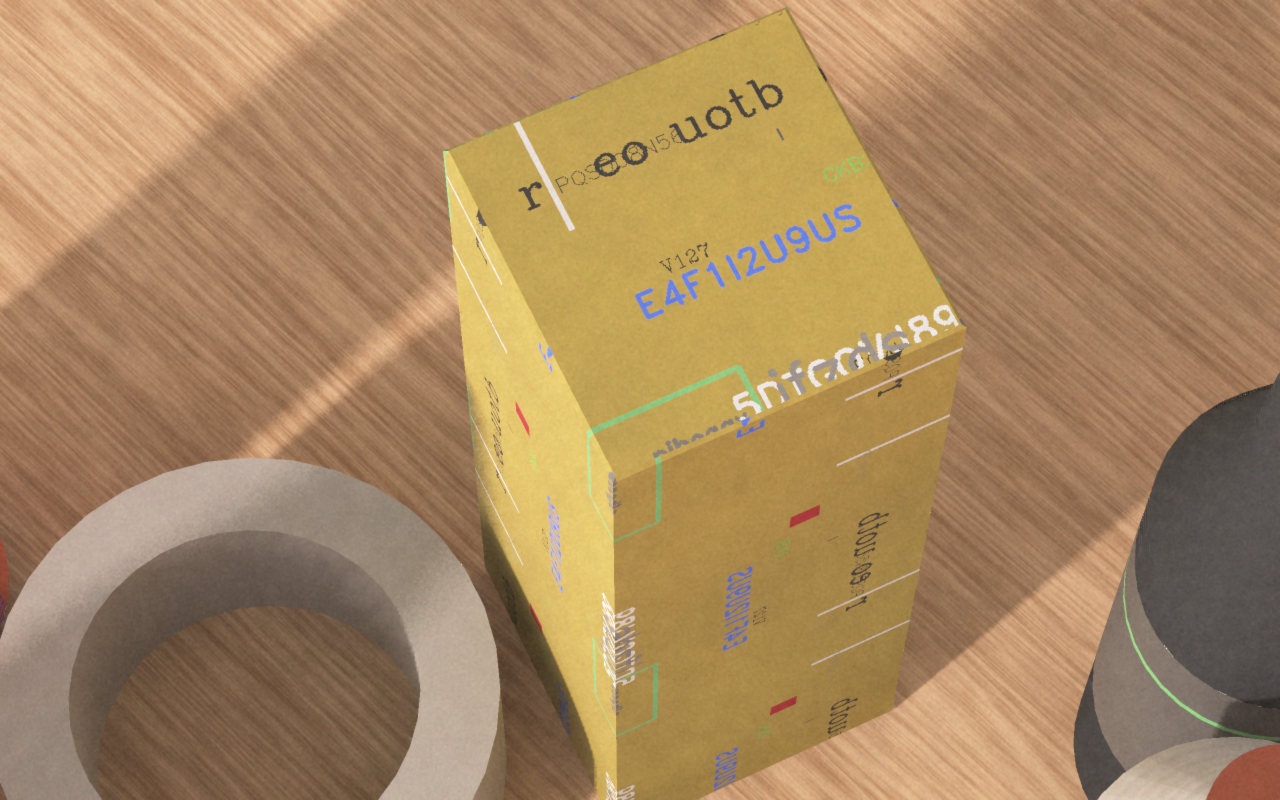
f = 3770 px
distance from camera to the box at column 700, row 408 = 66.3 centimeters
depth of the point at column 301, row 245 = 91.1 centimeters
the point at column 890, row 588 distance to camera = 78.3 centimeters
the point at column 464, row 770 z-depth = 80.9 centimeters
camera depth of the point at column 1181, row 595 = 72.7 centimeters
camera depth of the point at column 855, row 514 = 73.2 centimeters
